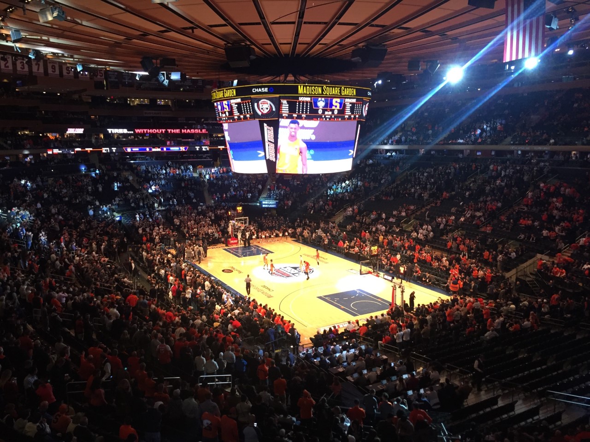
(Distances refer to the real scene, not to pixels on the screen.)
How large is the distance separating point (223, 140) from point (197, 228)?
21136 mm

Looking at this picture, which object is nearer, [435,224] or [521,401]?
[521,401]

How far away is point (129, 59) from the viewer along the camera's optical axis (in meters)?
12.6

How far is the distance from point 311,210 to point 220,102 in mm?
20453

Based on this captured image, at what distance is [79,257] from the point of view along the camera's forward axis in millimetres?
18516

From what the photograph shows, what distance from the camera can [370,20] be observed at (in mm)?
7953

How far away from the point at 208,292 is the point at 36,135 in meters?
29.2

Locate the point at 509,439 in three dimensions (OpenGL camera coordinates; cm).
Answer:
(356, -362, -748)

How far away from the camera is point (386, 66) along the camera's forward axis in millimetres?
14383

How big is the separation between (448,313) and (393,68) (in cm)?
836

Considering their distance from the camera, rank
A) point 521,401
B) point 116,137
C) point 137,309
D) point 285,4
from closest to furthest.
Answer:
point 285,4, point 521,401, point 137,309, point 116,137

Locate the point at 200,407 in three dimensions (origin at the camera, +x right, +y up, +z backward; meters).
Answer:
(-1.44, -2.86, -6.91)

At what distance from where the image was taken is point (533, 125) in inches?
1107

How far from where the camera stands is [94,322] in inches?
444

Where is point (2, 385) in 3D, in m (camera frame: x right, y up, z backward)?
(-4.66, -2.63, -7.20)

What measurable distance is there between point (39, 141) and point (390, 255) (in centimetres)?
3075

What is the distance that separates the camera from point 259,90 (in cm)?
1417

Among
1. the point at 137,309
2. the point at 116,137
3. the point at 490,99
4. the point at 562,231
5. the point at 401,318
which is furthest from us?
the point at 116,137

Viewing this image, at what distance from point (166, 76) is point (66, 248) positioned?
10.9 m

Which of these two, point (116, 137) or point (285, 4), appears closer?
point (285, 4)

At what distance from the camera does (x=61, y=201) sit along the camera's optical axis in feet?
100

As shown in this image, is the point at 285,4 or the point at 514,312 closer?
the point at 285,4

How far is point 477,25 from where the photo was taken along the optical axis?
8.55 m
